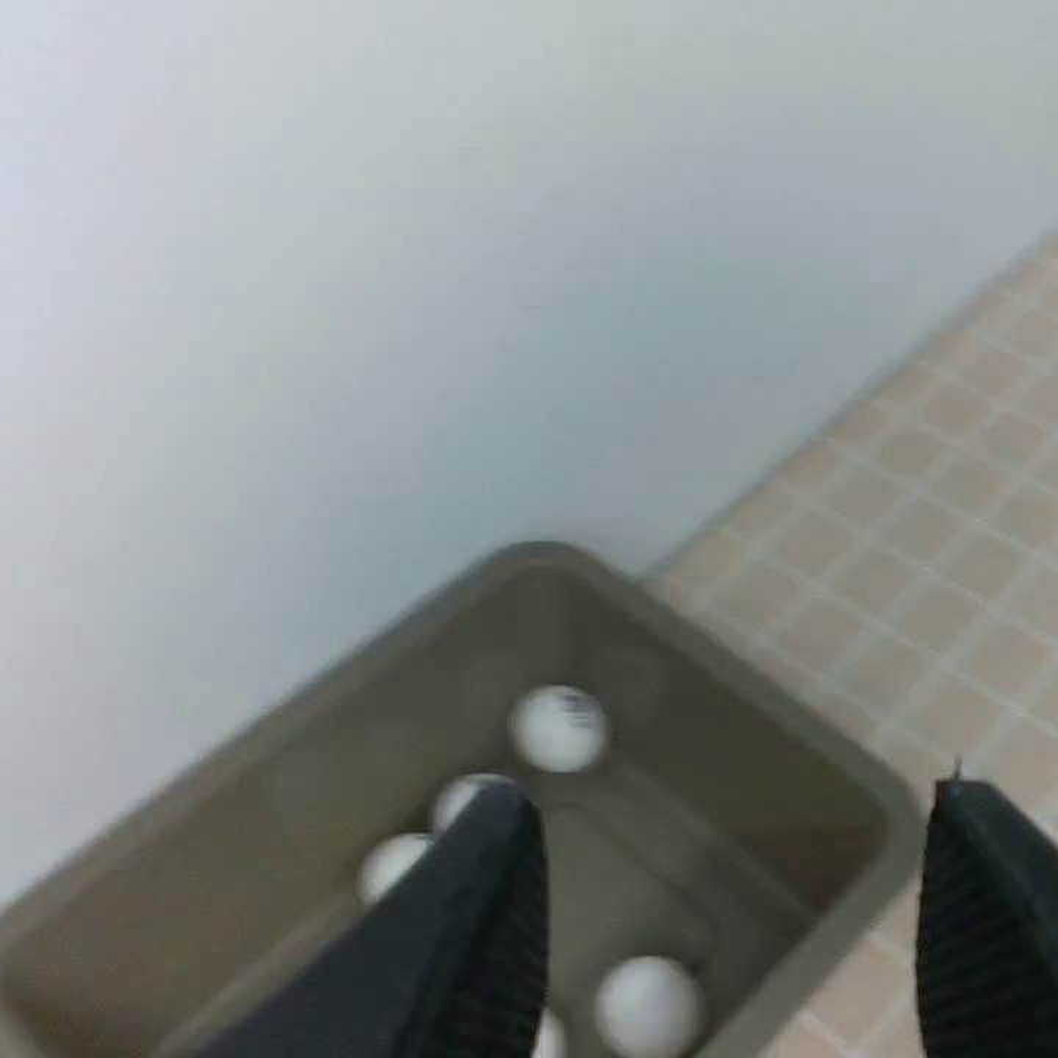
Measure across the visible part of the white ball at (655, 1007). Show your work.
True size ≈ 4.4 cm
Opposite edges: (595, 1007), (704, 1007)
Apparent size = 704 - 595 = 109 px
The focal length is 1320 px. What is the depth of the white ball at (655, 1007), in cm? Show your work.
Depth = focal length · true size / apparent size = 1320 · 4.4 / 109 = 53.3 cm
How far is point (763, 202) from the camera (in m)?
0.60
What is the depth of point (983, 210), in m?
0.79
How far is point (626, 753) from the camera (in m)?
0.62
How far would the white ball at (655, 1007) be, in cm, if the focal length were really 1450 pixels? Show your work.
Depth = focal length · true size / apparent size = 1450 · 4.4 / 109 = 58.5 cm
